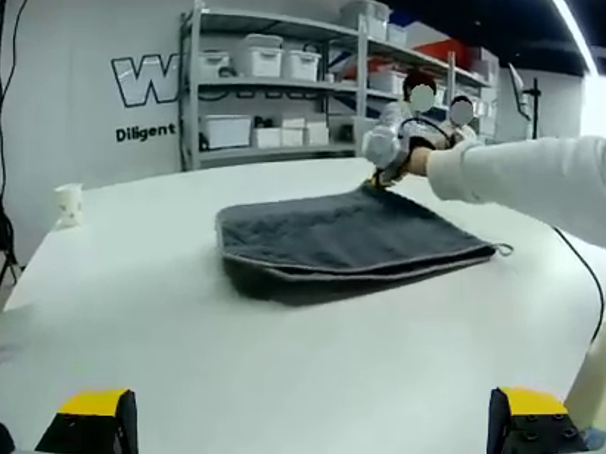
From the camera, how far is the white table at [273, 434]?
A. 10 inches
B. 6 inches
B

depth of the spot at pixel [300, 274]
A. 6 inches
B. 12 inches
B

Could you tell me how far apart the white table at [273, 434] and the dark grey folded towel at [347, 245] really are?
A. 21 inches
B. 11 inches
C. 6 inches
B

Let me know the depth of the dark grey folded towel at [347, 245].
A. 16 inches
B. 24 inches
A

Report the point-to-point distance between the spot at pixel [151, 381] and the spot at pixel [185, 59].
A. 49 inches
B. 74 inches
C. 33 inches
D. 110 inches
D

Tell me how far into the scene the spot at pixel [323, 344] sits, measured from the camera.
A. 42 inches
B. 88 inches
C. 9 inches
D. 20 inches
C

